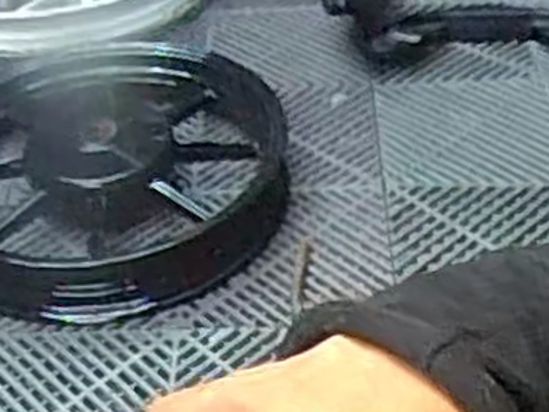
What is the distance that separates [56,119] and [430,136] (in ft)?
1.268

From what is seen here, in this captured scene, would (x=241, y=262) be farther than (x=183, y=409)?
Yes

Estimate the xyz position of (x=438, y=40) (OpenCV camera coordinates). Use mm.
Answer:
(189, -190, 1192)

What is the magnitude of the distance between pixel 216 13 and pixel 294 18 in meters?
0.096

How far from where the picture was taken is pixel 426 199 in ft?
3.273

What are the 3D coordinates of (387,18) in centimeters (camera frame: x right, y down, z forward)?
(13.4, -22.3, 123.1)

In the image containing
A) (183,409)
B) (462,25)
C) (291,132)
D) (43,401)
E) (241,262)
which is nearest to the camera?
(183,409)

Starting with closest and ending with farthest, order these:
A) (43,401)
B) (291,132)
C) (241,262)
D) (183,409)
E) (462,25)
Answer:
(183,409) → (43,401) → (241,262) → (291,132) → (462,25)

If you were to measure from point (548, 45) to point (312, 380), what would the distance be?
3.288 feet

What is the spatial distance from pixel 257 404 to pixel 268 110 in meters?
0.856

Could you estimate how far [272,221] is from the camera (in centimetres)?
97.5

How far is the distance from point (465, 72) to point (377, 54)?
10.0 centimetres

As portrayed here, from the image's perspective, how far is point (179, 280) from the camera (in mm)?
916

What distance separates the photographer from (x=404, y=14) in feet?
4.090

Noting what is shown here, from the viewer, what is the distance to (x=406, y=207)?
3.253 feet

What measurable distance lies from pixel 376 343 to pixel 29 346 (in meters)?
0.640

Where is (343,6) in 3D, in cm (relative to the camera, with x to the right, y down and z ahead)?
(7.3, -21.3, 110.2)

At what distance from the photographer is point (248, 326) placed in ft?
2.907

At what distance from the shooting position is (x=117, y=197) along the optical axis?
0.945 meters

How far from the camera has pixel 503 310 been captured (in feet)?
0.988

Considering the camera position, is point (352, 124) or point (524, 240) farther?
point (352, 124)

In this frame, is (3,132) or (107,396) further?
(3,132)

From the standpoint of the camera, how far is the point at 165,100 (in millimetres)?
1073
